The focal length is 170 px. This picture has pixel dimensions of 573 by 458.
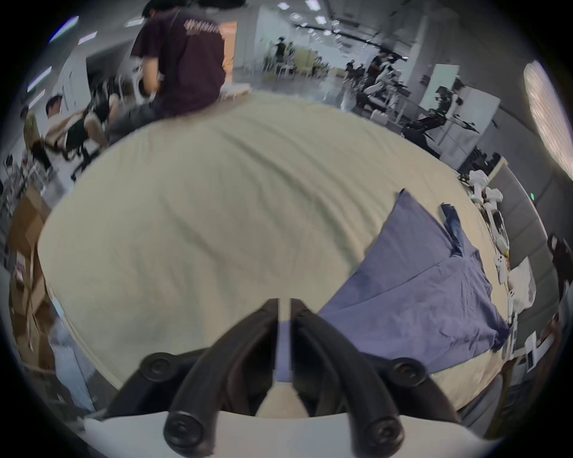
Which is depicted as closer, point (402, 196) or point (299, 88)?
point (402, 196)

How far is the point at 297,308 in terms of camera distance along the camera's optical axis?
0.302ft

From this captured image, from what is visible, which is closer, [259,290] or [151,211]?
[259,290]

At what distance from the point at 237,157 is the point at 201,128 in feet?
0.693

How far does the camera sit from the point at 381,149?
19.23 inches

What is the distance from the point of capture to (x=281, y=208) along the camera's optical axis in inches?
10.29

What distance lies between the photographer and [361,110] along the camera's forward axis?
277.0 cm

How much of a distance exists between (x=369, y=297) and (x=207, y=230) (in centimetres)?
24.4

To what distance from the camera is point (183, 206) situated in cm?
23.4

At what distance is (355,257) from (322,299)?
82mm

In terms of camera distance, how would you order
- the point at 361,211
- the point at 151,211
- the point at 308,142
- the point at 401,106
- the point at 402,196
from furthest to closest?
the point at 401,106, the point at 308,142, the point at 402,196, the point at 361,211, the point at 151,211

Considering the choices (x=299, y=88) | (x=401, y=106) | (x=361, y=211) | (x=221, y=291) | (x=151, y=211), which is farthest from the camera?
(x=299, y=88)

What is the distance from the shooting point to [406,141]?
669 millimetres

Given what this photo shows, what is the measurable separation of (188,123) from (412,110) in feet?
15.546

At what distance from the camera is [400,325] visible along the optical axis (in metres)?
0.184

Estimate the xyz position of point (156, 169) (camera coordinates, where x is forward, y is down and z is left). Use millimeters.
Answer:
(275, -128, 276)

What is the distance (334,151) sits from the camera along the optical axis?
39.8 centimetres

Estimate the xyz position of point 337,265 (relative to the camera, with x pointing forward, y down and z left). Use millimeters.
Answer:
(222, 49, -69)

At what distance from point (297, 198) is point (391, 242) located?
0.598 feet

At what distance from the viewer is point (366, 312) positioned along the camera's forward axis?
0.623ft

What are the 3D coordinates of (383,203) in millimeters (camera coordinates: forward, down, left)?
(315, -54, -201)

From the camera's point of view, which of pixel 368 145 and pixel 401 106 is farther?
pixel 401 106

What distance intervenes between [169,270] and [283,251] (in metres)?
0.154
